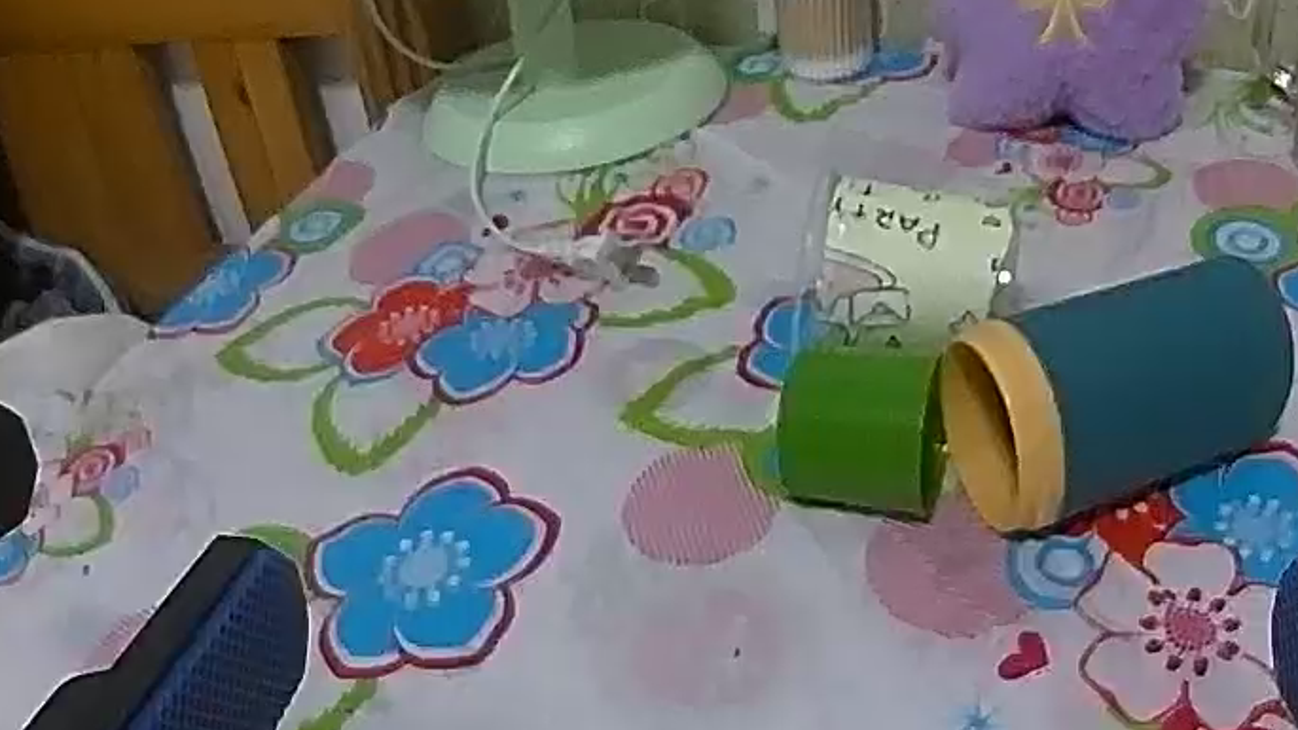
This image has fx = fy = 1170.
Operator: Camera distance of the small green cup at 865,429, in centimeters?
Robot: 34.5 centimeters
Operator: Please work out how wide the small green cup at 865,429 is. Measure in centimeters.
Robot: 5.1 centimeters
